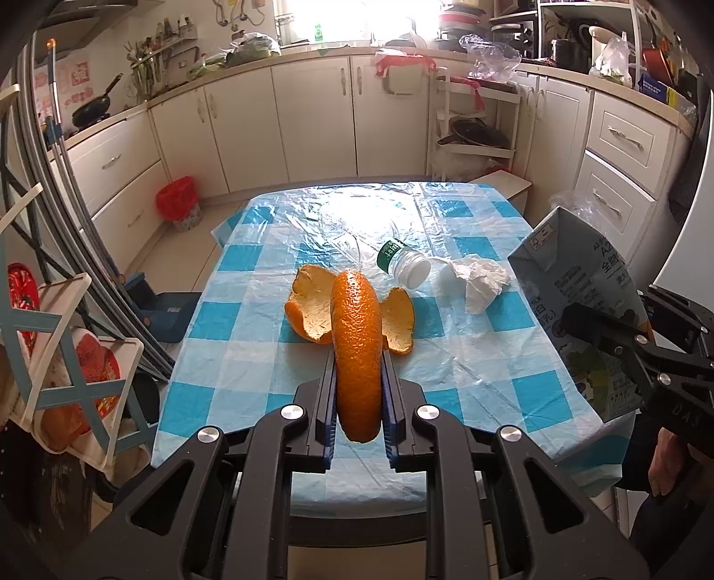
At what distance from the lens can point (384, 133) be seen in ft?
3.934

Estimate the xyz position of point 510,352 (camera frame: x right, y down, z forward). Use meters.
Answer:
(0.154, 0.062, 0.238)

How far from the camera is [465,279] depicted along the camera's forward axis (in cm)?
31.6

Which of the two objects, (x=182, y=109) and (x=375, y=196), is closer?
(x=375, y=196)

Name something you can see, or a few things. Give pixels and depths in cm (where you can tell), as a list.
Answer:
- bench (491, 384): 21.7 cm
- clear plastic bottle (383, 254)
- red bin (176, 208): 118.2 cm
- crumpled white tissue (480, 283): 26.3 cm
- carton (559, 266): 11.2 cm

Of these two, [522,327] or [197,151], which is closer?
[522,327]

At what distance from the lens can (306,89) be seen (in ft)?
3.381

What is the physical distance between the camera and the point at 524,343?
0.796 feet

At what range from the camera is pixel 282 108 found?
109.1cm

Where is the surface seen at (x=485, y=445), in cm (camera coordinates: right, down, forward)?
(4.0, 4.7, 6.7)

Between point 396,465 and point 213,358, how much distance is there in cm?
24.4

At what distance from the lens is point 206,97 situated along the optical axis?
38.57 inches

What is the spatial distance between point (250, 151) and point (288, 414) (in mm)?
1489

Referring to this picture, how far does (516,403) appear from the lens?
0.199 metres

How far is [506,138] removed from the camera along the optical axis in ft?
3.351

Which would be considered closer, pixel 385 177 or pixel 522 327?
pixel 522 327

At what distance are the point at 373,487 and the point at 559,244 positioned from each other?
0.198 m

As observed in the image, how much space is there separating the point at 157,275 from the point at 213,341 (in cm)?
110.7
